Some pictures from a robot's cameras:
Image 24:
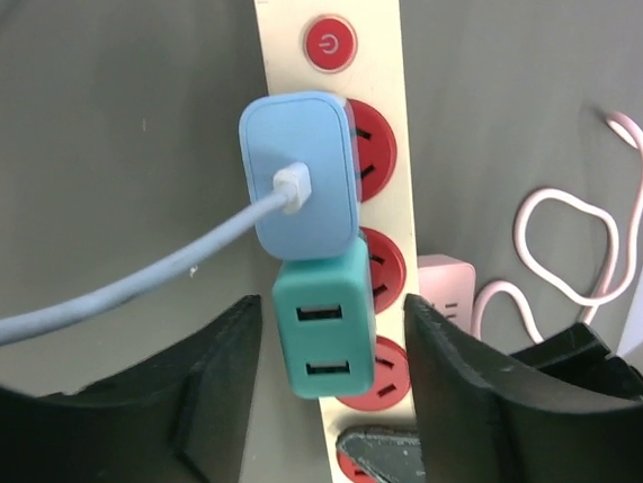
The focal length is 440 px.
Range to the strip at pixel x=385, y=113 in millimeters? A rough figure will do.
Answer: 140
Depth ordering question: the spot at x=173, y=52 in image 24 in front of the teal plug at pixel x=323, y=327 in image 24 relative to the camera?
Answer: No.
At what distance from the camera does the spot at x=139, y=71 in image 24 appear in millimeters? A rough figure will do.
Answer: 156
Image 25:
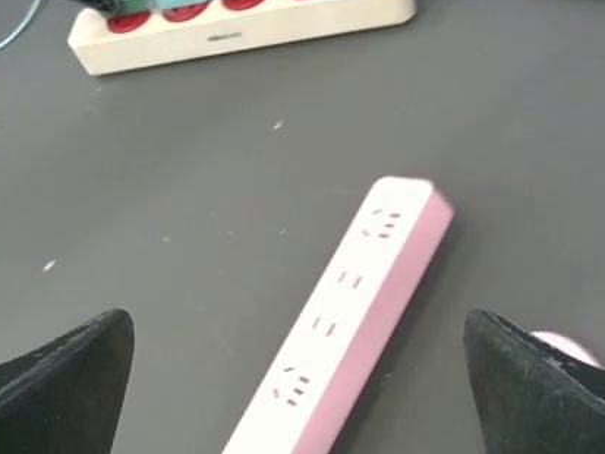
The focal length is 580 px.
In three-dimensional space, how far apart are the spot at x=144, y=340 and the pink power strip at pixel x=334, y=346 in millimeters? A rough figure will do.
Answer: 137
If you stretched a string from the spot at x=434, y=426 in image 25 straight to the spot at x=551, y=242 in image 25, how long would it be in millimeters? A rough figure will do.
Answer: 120
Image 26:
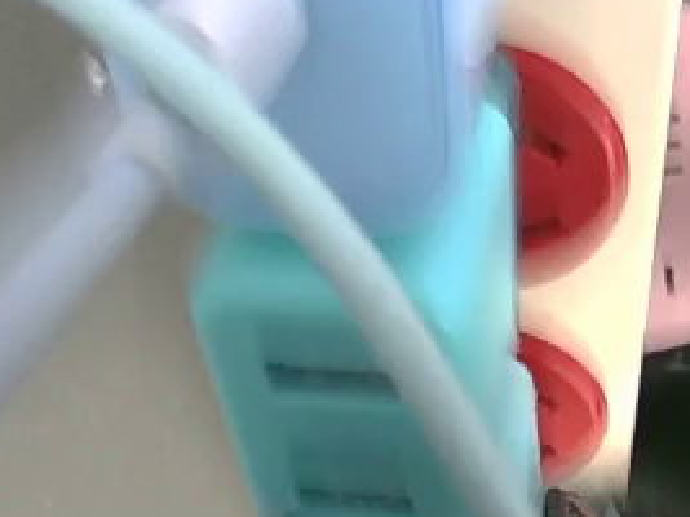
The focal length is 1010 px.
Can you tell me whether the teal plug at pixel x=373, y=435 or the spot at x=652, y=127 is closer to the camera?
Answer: teal plug at pixel x=373, y=435
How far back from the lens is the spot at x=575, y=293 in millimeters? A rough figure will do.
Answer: 143
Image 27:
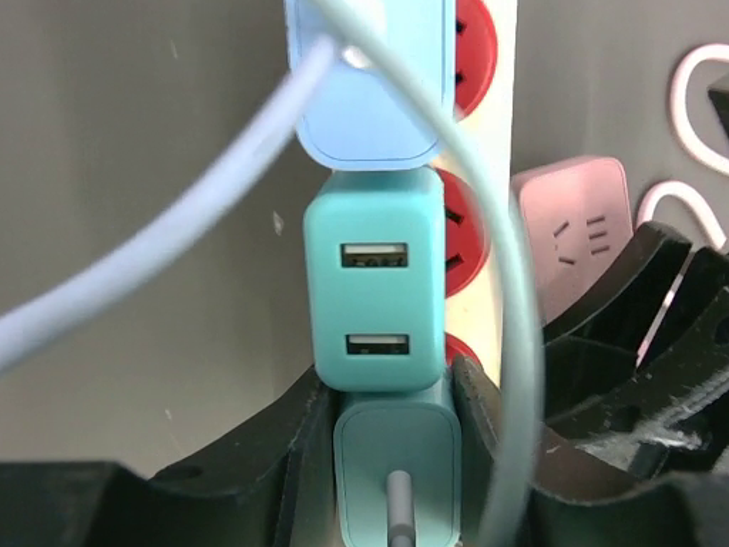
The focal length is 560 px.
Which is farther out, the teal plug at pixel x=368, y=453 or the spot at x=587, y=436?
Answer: spot at x=587, y=436
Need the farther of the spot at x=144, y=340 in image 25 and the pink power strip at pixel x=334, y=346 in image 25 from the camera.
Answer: spot at x=144, y=340 in image 25
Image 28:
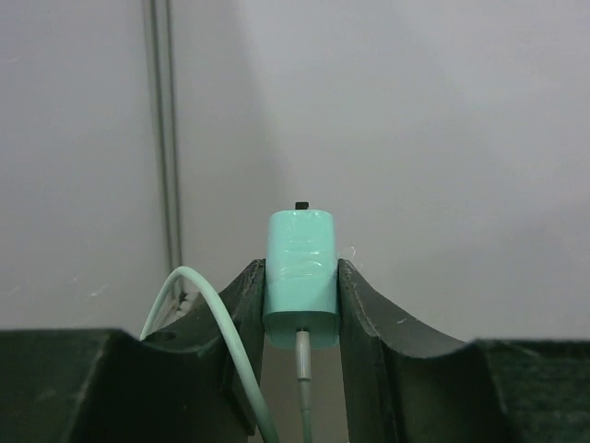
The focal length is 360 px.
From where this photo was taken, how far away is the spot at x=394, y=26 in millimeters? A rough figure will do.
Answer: 472
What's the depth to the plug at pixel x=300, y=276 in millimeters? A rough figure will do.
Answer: 128
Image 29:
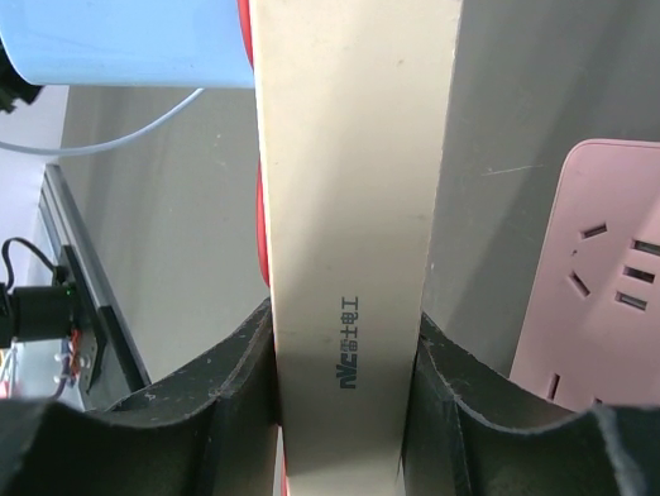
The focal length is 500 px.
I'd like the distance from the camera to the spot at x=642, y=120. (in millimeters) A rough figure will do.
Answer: 136
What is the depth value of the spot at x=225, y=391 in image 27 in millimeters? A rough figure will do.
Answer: 184
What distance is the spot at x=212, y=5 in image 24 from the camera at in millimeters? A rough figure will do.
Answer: 166
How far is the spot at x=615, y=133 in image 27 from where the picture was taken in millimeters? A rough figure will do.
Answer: 276
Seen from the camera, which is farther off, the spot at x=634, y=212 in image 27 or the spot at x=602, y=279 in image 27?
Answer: spot at x=634, y=212 in image 27
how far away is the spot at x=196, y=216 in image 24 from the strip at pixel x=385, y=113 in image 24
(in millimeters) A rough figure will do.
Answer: 87
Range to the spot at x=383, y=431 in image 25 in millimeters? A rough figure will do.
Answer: 301
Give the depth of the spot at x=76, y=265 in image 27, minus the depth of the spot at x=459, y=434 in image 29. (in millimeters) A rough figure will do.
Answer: 93
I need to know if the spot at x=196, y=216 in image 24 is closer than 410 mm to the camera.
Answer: Yes.
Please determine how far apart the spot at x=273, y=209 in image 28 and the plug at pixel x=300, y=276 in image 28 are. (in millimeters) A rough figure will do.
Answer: 552
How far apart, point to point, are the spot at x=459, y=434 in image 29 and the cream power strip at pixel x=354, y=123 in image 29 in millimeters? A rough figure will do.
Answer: 46
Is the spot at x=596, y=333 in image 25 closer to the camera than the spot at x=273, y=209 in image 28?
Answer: Yes.
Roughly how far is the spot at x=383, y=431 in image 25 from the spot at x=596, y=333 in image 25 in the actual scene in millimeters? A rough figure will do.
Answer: 123
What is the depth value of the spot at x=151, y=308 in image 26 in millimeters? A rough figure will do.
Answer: 229
